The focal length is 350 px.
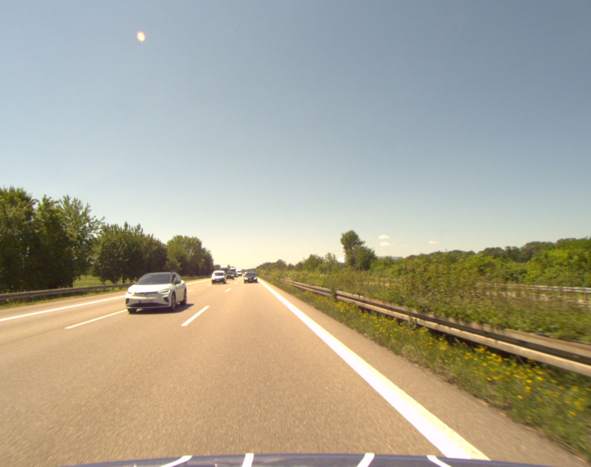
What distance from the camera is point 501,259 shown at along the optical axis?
40035 mm

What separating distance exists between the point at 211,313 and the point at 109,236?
39.6 metres

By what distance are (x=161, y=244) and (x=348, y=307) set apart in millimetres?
57895

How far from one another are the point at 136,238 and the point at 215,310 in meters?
41.7

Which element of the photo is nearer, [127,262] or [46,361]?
[46,361]

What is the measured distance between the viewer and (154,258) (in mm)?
58657

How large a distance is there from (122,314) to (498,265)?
3867 cm

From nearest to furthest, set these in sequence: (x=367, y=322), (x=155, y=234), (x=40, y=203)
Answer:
(x=367, y=322) < (x=40, y=203) < (x=155, y=234)

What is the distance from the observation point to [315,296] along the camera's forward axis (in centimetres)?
1664

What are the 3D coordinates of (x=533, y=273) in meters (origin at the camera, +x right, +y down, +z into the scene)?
(21.47, 3.97, 35.51)

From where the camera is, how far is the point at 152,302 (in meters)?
12.9

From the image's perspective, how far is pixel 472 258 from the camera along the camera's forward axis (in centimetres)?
4539

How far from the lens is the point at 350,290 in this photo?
1183 cm

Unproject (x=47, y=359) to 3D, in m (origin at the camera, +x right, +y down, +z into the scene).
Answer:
(-5.02, 2.53, 6.32)

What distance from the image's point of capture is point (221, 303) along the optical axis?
1775 centimetres

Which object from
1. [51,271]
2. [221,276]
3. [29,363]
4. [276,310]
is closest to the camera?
[29,363]

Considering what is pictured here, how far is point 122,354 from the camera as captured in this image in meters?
6.68

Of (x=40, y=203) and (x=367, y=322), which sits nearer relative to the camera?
(x=367, y=322)

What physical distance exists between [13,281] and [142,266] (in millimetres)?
30020

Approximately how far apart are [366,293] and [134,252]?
150ft

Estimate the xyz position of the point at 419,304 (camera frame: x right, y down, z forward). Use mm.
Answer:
(2384, 1422, 7220)

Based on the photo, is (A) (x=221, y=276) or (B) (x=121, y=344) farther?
(A) (x=221, y=276)

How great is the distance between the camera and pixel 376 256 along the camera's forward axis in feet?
268
